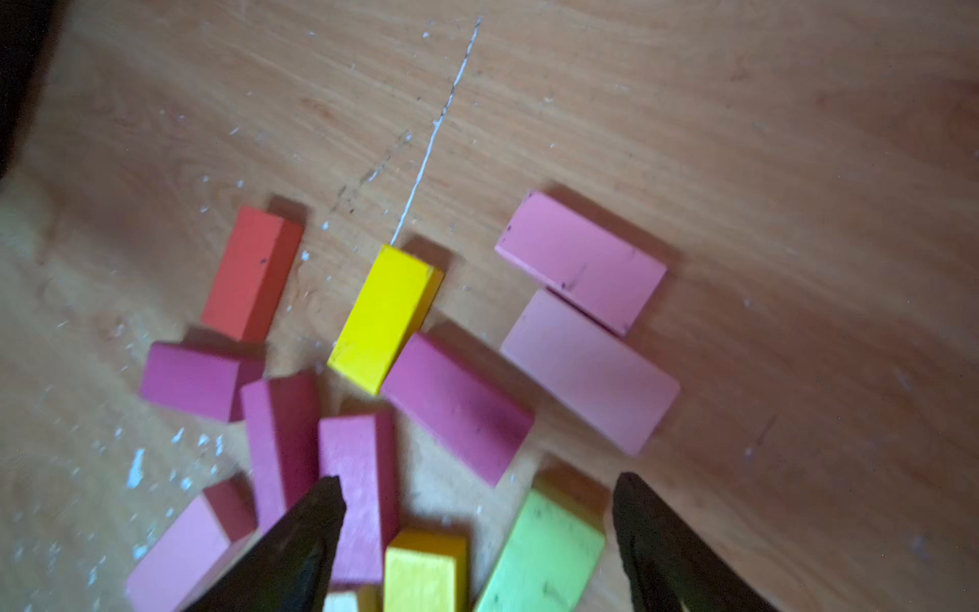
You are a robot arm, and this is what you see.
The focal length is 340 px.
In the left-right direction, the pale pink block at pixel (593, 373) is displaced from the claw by 1.7 inches to the right.
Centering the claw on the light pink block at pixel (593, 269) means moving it 1.7 inches to the right and 1.5 inches up.
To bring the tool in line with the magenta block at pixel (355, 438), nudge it left.
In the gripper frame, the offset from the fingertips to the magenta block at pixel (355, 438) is 2.2 inches to the left, 1.1 inches down and 1.8 inches forward.
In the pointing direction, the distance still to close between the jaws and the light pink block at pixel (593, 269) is 2.6 inches.
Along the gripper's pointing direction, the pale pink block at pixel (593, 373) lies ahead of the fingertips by 1.8 inches.
